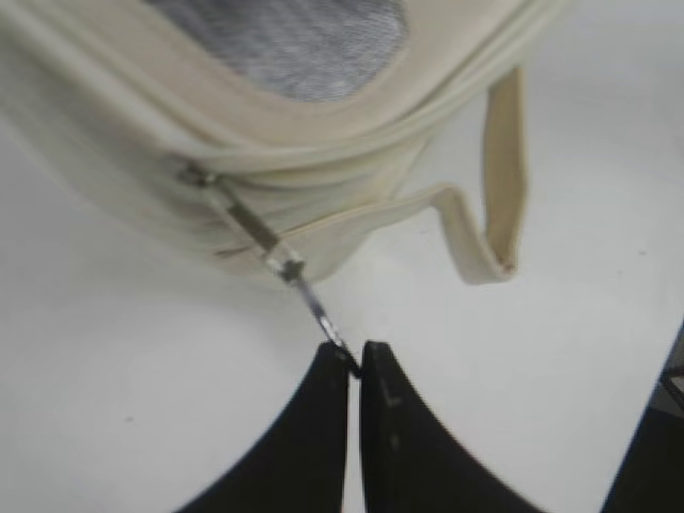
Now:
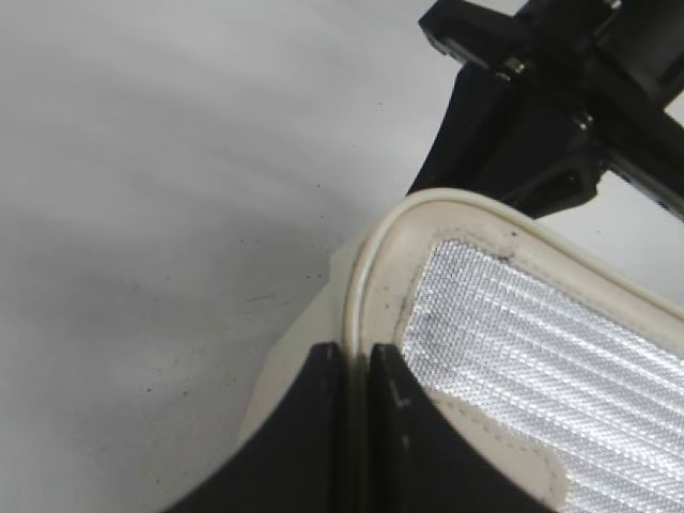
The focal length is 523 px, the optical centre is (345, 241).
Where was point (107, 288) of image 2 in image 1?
out of view
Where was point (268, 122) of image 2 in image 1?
out of view
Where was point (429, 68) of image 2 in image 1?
out of view
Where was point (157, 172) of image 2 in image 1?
out of view
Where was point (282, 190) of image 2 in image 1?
out of view
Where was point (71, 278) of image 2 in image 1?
out of view
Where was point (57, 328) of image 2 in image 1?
out of view
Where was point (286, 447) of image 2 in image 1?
on the gripper
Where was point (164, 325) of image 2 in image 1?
out of view
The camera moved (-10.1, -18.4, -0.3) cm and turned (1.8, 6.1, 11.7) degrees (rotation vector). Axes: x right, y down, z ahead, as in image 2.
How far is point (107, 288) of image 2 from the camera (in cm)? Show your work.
In image 1: out of view, so can't triangulate
Depth by eye ≈ 23.3 cm
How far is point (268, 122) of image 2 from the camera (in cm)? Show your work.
In image 1: out of view, so can't triangulate
Depth by eye ≈ 28.1 cm
